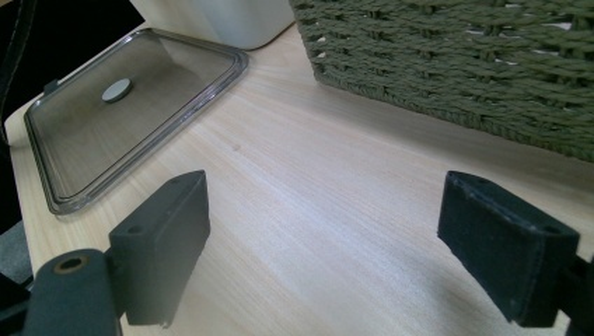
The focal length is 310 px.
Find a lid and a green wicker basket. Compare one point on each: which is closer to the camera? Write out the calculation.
Lid: at (132, 95), depth ≈ 32.5 cm
Green wicker basket: at (481, 63), depth ≈ 12.9 cm
Compare the depths: 12.9 < 32.5
Closer: green wicker basket
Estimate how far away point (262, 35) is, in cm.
28.4
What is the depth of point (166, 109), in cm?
27.8
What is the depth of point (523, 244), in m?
0.063
